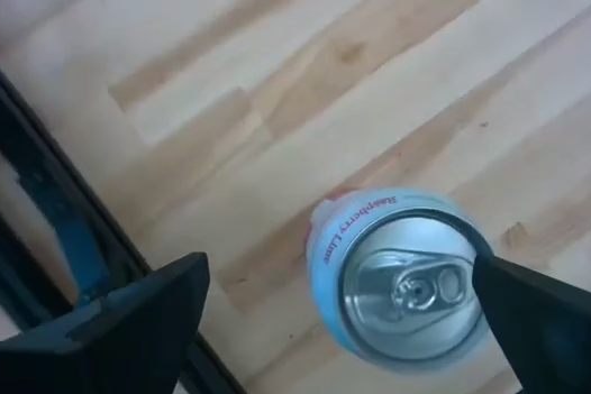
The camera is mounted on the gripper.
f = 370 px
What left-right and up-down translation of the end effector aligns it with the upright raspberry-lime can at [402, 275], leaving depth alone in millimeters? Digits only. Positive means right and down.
(+22, +10)
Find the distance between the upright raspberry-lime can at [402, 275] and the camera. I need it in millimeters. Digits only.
124
